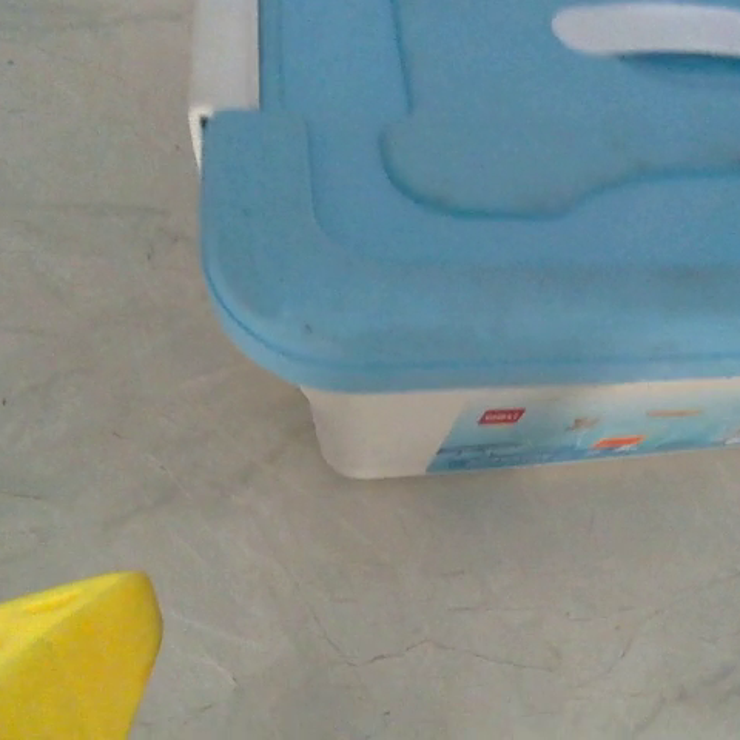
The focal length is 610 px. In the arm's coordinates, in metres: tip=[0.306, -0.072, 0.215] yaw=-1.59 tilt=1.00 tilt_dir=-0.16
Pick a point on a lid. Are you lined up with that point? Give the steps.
Lid: pixel (588, 185)
Spot straight below the gripper: (366, 681)
Offset right in the picture ≈ 0.039 m
Offset up in the picture ≈ 0.110 m
Picture right, in the arm's axes = (cos(yaw), sin(yaw)) = (cos(-1.59), sin(-1.59)) = (-0.019, -1.000)
Picture up, in the arm's axes = (-sin(yaw), cos(yaw)) = (1.000, -0.019)
Move = offset right × picture right + offset up × picture up = 0.039 × (-0.019, -1.000) + 0.110 × (1.000, -0.019) = (0.109, -0.041) m
Goal = tip + move = (0.306, -0.072) + (0.109, -0.041) = (0.415, -0.113) m
Distance to move = √(0.109² + (-0.041)²) = 0.116 m
Lined up (within 0.02 m)? 0.116 ≥ 0.02, so no
